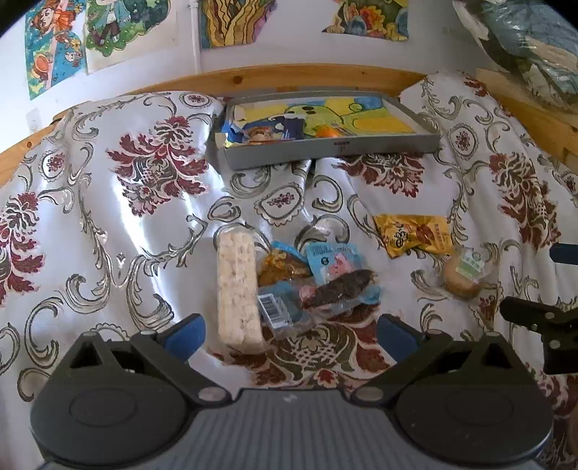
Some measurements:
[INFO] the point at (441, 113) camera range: 42.2 centimetres
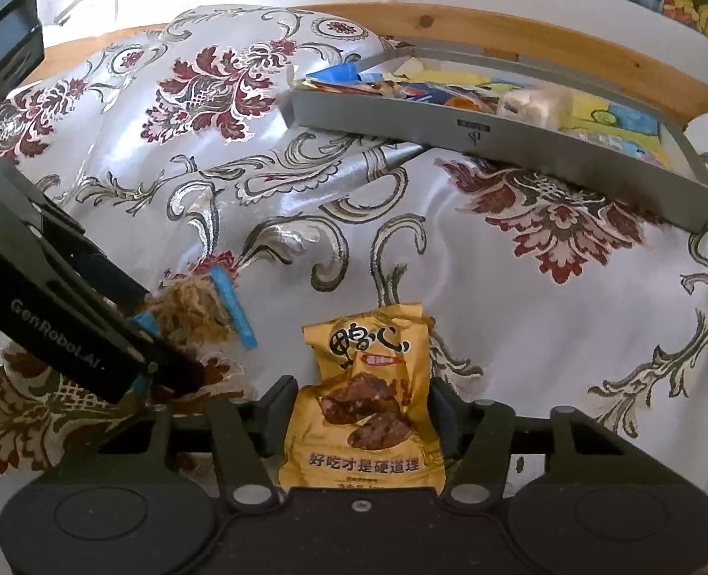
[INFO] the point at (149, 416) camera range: 7.9 centimetres
